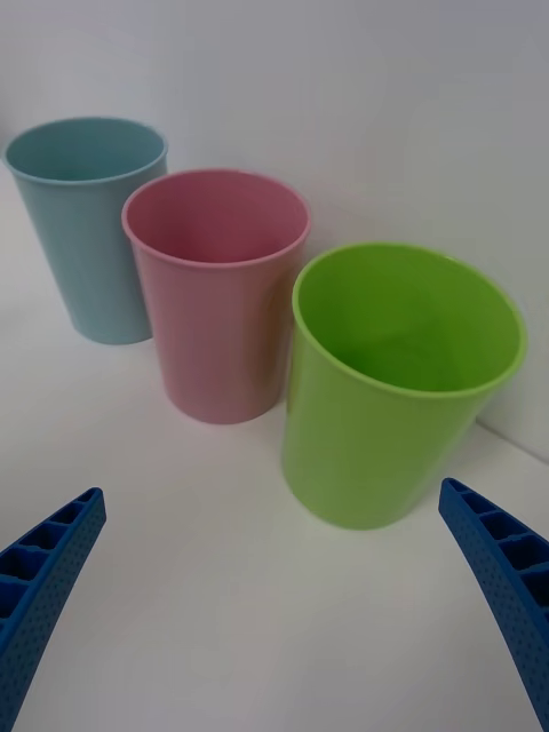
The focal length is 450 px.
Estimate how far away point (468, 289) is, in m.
0.375
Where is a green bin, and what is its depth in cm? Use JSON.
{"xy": [389, 389], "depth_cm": 26.7}
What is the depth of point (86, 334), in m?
0.573
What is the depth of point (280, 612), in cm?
38.1
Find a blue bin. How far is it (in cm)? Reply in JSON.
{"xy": [93, 229], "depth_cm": 45.6}
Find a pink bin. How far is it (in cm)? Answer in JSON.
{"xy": [217, 297], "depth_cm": 37.7}
